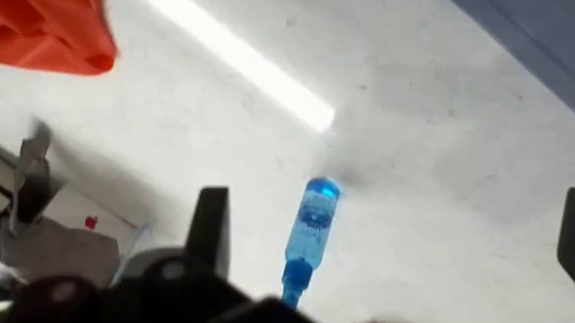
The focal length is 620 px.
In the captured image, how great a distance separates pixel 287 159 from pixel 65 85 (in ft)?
0.68

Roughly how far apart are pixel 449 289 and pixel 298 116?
233 millimetres

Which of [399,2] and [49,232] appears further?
[49,232]

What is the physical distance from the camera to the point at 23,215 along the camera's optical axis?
0.60 metres

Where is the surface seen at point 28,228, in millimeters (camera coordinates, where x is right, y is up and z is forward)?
(-250, -65, 595)

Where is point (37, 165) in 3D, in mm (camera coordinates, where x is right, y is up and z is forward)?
(-244, -4, 599)

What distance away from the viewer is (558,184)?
472 mm

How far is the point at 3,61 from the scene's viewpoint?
518 mm

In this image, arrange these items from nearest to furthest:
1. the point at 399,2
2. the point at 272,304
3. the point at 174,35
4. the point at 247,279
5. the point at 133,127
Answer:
the point at 272,304, the point at 399,2, the point at 174,35, the point at 133,127, the point at 247,279

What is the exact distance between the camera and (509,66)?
0.42 m

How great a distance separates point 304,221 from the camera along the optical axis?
507 millimetres

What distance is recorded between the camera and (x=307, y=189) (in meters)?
0.54

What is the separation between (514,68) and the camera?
418 millimetres

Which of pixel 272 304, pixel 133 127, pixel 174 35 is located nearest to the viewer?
pixel 272 304

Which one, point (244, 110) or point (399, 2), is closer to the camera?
point (399, 2)

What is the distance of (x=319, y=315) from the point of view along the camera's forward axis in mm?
677

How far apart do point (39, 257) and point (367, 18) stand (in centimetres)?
37.8

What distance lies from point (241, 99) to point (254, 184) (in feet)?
0.31

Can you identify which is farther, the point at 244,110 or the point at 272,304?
the point at 244,110

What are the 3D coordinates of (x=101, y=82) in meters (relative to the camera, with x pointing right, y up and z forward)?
(-0.161, 0.069, 0.531)

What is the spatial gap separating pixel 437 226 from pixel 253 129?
18.0 cm

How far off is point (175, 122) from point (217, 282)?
1.437 feet

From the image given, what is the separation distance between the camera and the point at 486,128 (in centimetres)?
45.7
